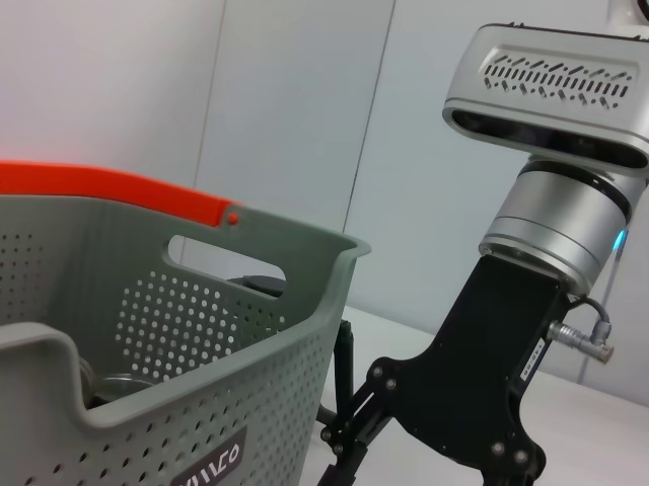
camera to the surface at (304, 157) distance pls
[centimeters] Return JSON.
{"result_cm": 82.8}

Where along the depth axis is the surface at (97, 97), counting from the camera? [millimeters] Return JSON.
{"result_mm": 494}

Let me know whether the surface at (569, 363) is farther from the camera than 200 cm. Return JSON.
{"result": false}

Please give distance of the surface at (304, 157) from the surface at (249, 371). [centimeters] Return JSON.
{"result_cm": 57.4}

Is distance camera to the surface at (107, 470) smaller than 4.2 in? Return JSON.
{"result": false}

